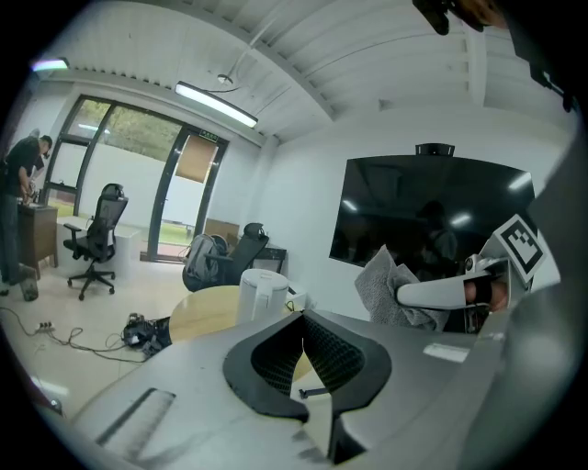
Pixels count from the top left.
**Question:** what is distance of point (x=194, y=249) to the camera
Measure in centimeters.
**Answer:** From the lens, point (x=194, y=249) is about 102.9 cm away.

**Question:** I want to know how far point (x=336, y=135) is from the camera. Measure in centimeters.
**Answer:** The depth of point (x=336, y=135) is 149.6 cm.

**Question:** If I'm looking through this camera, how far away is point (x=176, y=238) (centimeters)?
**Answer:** The depth of point (x=176, y=238) is 209.2 cm.

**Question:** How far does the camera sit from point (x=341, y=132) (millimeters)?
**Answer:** Point (x=341, y=132) is at a depth of 1453 mm.

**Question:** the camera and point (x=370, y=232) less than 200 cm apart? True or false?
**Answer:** true

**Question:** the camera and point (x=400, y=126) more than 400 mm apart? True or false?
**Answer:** true

